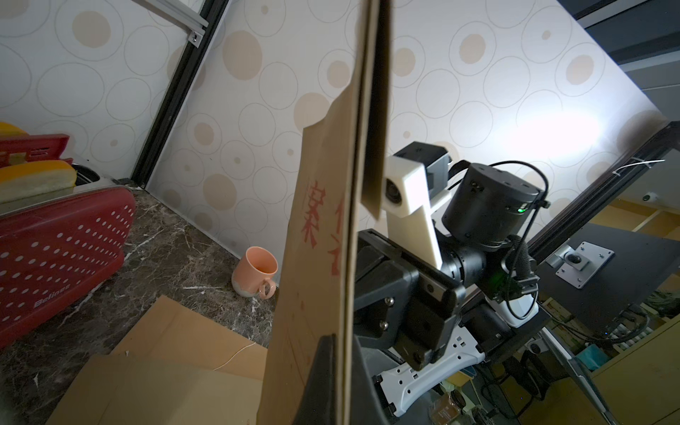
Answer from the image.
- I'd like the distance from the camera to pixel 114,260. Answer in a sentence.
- It's about 0.433 metres away.
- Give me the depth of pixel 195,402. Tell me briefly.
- Looks like 0.382 metres.
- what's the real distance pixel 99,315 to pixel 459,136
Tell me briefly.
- 0.824 metres
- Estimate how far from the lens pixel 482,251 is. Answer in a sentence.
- The camera is 0.241 metres from pixel 482,251.
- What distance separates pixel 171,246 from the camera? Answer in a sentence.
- I'd estimate 0.580 metres.
